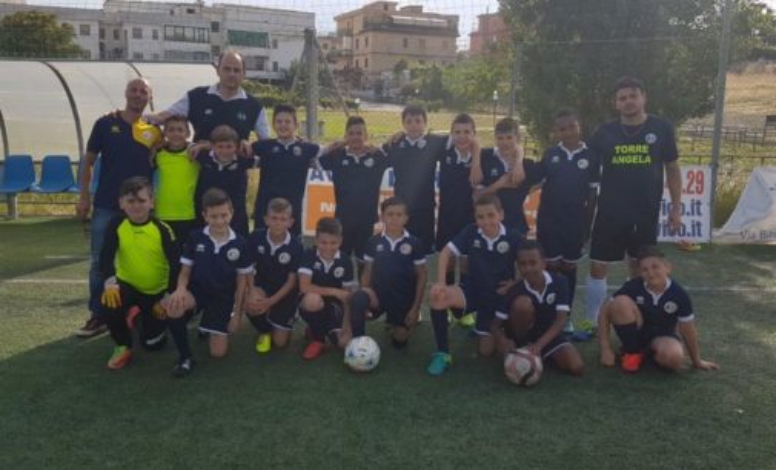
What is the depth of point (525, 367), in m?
3.96
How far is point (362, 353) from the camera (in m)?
4.18
